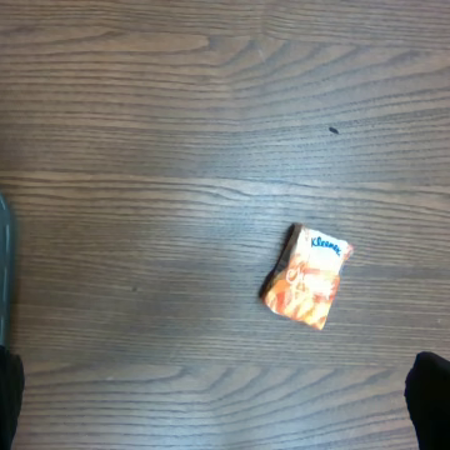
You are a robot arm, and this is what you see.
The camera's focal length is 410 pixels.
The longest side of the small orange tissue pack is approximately 72 millimetres.
